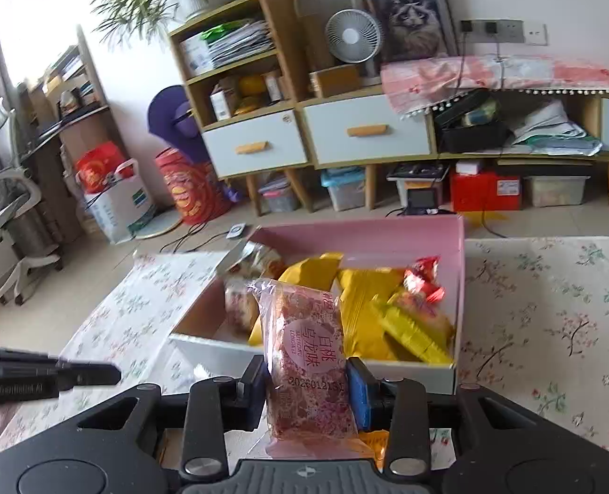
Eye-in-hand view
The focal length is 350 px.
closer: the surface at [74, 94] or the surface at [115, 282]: surface at [115, 282]
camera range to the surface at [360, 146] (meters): 1.05
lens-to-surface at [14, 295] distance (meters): 1.59
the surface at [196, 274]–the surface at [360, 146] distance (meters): 0.74
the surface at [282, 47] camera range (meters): 0.96
